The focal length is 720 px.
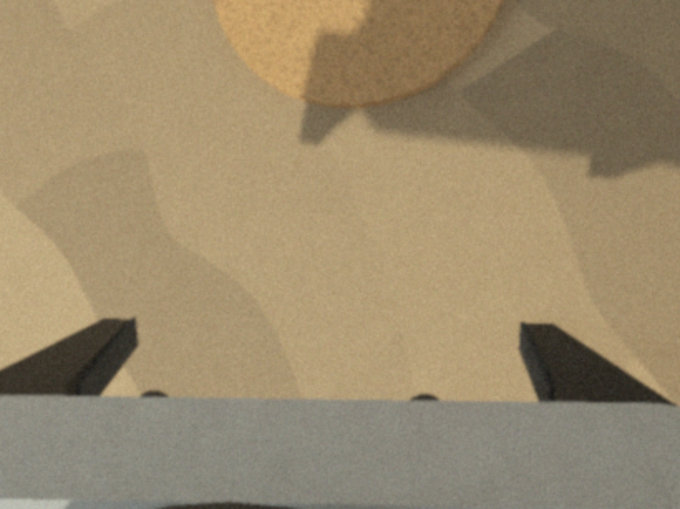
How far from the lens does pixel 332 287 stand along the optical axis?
21.1cm

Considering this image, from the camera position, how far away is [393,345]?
0.20 metres

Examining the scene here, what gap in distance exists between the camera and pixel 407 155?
0.692ft

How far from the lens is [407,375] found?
0.20m

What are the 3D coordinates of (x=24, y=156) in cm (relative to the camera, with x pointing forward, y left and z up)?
(23.9, 10.3, 3.2)

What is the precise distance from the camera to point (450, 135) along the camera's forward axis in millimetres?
209

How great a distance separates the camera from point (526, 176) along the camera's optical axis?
20.2cm

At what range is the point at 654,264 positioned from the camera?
0.19m

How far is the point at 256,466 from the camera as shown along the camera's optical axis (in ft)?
0.24

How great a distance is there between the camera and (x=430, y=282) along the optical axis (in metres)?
0.20
